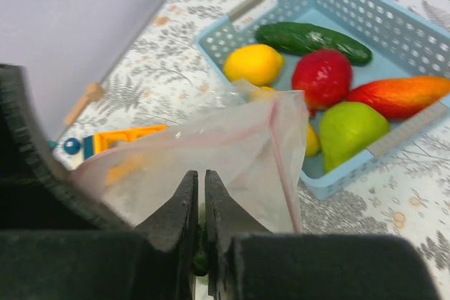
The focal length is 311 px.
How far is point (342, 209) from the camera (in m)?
0.35
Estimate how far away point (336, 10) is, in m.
0.46
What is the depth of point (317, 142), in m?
0.37
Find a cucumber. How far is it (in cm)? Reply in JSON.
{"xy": [313, 39], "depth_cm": 43.0}
